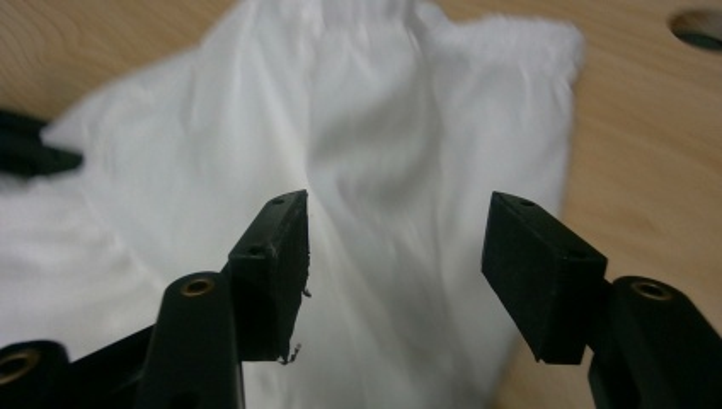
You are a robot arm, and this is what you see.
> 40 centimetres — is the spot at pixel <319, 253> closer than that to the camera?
yes
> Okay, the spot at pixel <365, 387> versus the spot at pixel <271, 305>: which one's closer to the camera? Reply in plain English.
It looks like the spot at pixel <271, 305> is nearer.
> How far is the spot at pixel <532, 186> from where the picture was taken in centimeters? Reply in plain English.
It's 18.1 centimetres away.
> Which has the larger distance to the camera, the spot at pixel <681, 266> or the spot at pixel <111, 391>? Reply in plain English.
My answer is the spot at pixel <681, 266>.
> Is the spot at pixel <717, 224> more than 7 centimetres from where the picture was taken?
yes
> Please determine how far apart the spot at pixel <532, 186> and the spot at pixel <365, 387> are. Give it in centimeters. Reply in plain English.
Roughly 12.1 centimetres.
